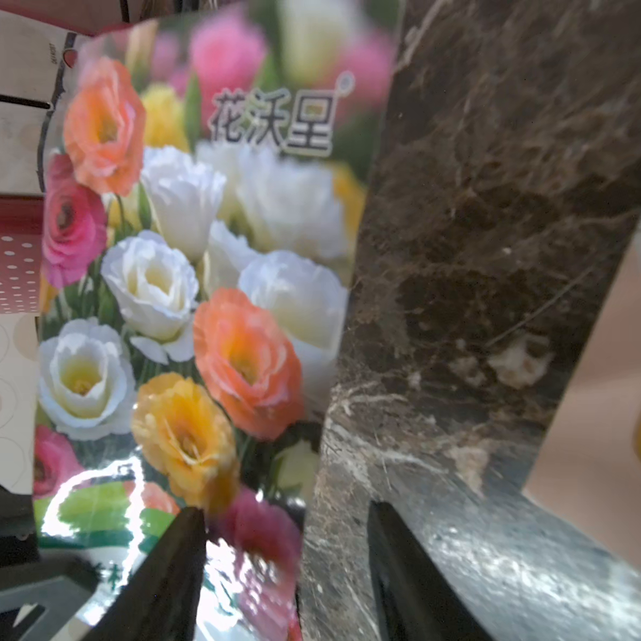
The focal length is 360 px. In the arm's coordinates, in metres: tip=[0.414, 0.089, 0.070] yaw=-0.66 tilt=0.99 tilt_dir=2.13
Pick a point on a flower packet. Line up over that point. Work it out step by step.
Flower packet: pixel (213, 130)
Where the gripper would land: (286, 523)
Error right in the picture ≈ -0.008 m
Error up in the picture ≈ 0.090 m
Picture right, in the arm's axes = (cos(yaw), sin(yaw)) = (cos(-0.66), sin(-0.66)) = (0.790, -0.613)
Picture up, in the arm's axes = (-sin(yaw), cos(yaw)) = (0.613, 0.790)
Move = error right · picture right + error up · picture up = -0.008 · (0.790, -0.613) + 0.090 · (0.613, 0.790) = (0.049, 0.076) m
New position = tip + move = (0.414, 0.089) + (0.049, 0.076) = (0.463, 0.165) m
Length of the move = √(0.049² + 0.076²) = 0.090 m
Already lined up (within 0.02 m)? 0.090 ≥ 0.02, so no
